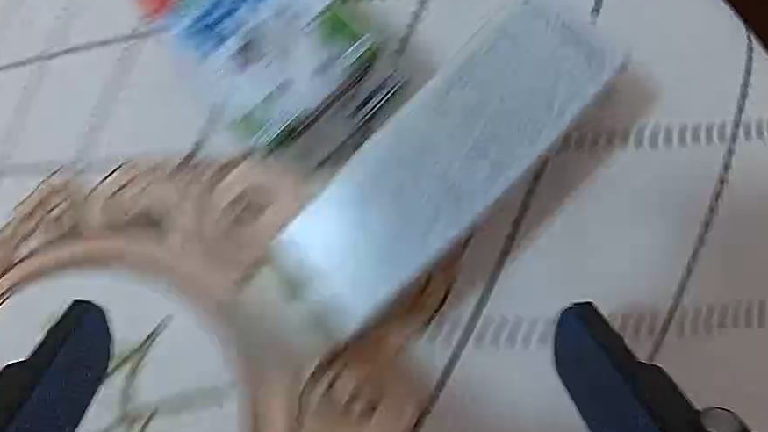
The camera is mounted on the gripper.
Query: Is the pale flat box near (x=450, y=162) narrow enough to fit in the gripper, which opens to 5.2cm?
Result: yes
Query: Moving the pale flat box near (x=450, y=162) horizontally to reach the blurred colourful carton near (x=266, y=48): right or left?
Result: left
